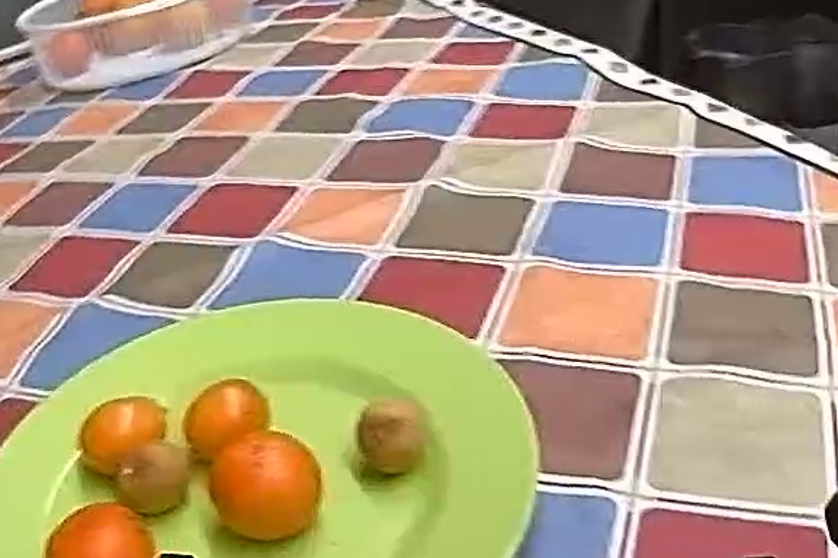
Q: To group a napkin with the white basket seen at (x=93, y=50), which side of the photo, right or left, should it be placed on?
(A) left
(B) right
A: A
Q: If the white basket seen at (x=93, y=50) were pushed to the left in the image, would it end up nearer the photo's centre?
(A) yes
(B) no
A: B
